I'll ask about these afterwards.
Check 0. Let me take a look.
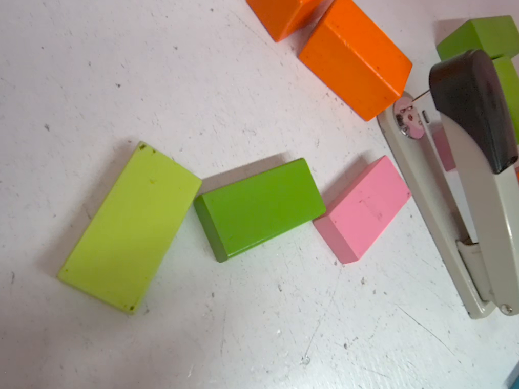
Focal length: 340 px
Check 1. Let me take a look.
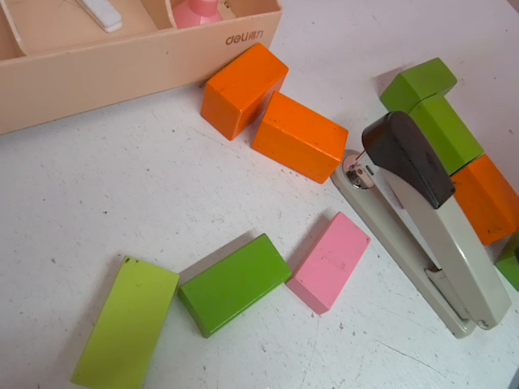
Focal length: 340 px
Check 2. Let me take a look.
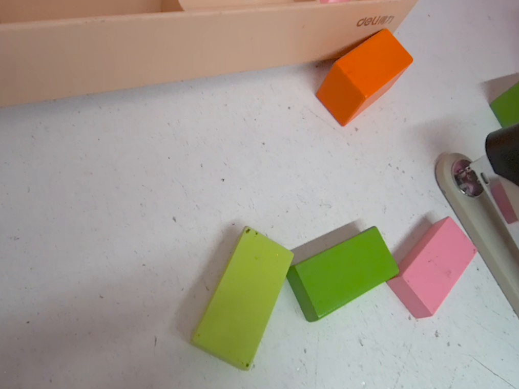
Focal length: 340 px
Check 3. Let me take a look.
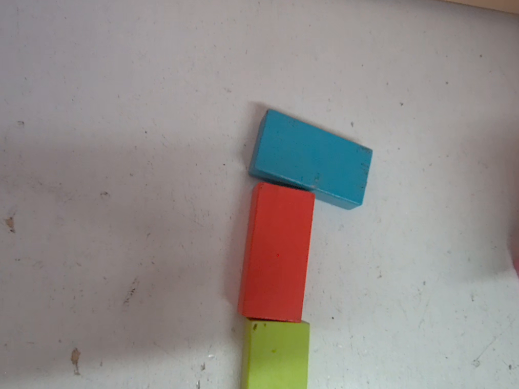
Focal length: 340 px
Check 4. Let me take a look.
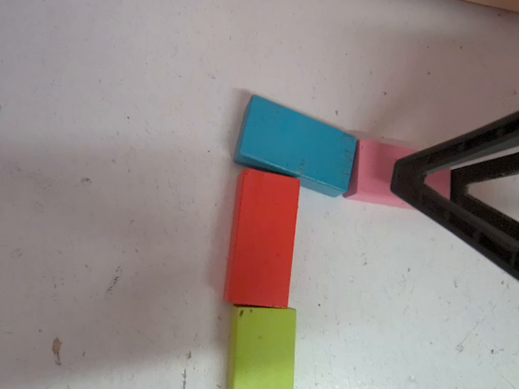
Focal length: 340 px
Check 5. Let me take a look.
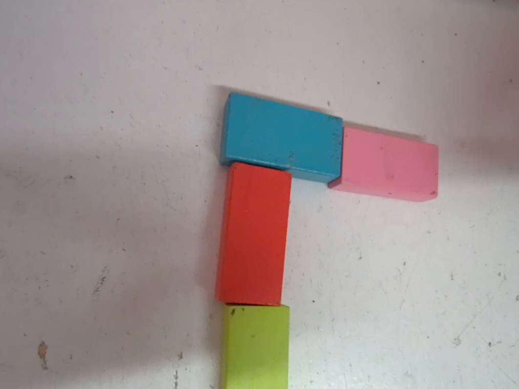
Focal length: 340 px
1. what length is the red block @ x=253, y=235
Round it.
2 inches.
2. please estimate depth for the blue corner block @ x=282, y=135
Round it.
6 inches.
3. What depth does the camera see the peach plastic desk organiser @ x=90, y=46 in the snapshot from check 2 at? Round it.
6 inches.
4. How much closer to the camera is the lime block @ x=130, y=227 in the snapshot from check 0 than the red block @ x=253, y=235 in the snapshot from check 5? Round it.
1 inch.
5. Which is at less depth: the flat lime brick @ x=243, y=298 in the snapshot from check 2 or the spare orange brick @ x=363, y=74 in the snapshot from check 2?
The flat lime brick.
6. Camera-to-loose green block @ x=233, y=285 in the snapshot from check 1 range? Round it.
7 inches.
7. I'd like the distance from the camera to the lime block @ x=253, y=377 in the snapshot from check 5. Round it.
6 inches.
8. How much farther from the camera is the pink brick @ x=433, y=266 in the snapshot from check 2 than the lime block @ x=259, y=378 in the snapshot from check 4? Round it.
2 inches.
